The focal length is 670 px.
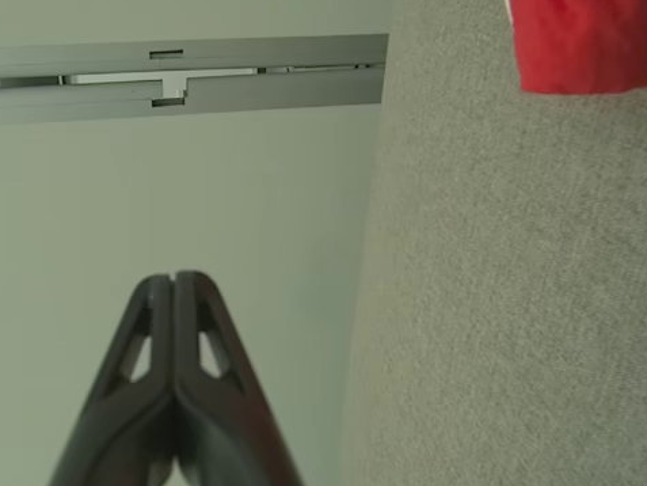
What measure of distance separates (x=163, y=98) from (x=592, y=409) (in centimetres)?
53.9

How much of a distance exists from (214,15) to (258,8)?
0.04m

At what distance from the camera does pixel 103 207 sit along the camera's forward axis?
2.280 feet

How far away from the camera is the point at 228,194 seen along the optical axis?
0.73 m

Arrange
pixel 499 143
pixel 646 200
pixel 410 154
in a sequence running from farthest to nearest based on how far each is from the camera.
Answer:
pixel 410 154
pixel 499 143
pixel 646 200

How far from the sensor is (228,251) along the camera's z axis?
75.9 cm

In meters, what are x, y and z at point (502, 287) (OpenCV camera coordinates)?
(0.060, 0.015, 0.255)

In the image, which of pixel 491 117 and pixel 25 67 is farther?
pixel 25 67

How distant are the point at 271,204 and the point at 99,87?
22.6 centimetres

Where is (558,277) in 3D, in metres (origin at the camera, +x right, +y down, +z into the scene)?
(0.069, 0.010, 0.225)

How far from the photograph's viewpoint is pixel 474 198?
0.27 meters

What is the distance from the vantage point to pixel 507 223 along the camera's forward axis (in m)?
0.25

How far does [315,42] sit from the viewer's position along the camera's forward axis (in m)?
0.68

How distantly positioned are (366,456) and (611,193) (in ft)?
0.83

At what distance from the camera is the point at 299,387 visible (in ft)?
2.85

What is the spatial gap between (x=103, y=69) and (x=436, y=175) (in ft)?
1.44

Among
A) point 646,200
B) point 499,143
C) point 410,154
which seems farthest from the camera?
point 410,154

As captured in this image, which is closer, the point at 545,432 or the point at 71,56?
the point at 545,432

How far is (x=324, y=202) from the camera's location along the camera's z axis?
76.3cm

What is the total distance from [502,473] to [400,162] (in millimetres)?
150

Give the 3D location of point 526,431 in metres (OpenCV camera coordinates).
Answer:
(0.066, 0.062, 0.245)

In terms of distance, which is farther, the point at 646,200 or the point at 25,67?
the point at 25,67

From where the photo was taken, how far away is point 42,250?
27.44 inches
